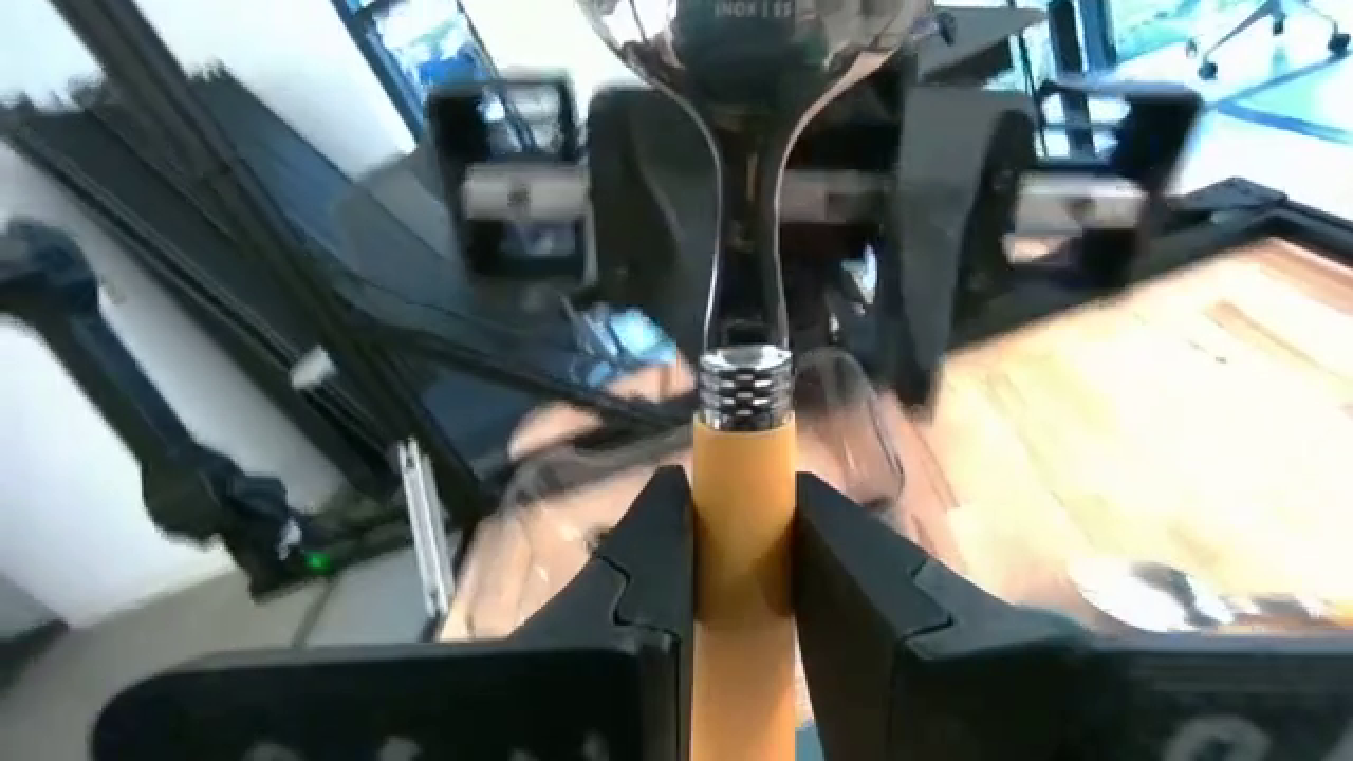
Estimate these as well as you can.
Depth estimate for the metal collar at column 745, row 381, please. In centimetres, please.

That's 9cm.

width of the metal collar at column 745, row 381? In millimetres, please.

13mm, roughly.

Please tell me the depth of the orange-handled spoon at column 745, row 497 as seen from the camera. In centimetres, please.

I'd say 9cm.

